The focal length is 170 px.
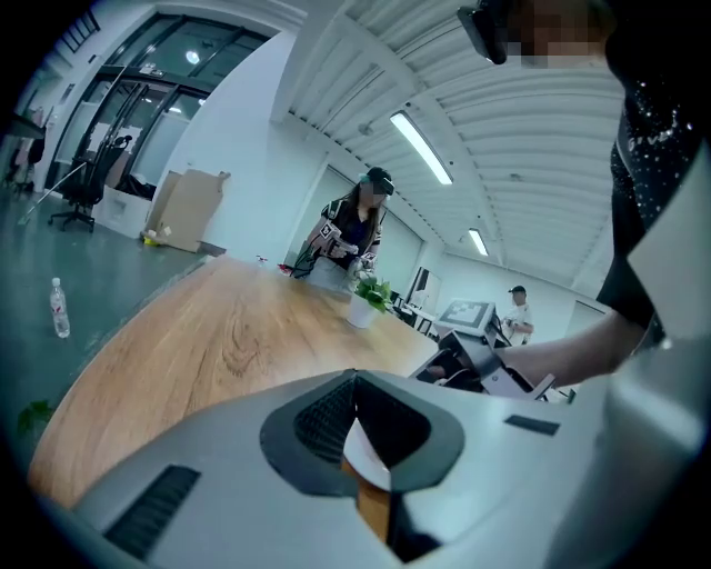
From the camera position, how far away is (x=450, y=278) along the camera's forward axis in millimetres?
4601

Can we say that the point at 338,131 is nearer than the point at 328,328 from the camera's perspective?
No

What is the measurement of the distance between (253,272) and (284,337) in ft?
1.514

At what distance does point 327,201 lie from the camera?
302.3 cm

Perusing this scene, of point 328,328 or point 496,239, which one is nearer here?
point 328,328

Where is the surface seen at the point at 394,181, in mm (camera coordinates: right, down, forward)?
(842, -2193, 3104)

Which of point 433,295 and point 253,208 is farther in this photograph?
point 433,295

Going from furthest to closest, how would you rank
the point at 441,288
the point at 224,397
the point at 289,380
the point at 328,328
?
1. the point at 441,288
2. the point at 328,328
3. the point at 289,380
4. the point at 224,397

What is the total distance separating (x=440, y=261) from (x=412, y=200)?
2.423 metres

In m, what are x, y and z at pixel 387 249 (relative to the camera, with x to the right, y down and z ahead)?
(0.831, -0.960, 4.153)

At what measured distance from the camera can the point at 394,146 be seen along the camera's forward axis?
6.904 ft

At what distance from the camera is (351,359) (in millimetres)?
343

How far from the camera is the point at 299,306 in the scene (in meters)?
0.513

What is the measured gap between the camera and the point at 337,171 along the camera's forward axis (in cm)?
289.5

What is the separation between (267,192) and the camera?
92.51 inches

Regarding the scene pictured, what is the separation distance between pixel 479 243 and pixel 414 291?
7.089ft

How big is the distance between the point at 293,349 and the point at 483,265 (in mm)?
5313

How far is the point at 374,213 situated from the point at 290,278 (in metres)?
0.669

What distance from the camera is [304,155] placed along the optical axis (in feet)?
7.932

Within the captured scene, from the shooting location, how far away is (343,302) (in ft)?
2.695

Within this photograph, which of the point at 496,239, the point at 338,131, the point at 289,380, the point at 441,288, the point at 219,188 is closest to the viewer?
the point at 289,380

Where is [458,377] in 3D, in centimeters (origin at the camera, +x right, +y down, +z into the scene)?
(11.4, 9.9, 15.5)

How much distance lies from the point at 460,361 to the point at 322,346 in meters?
0.265
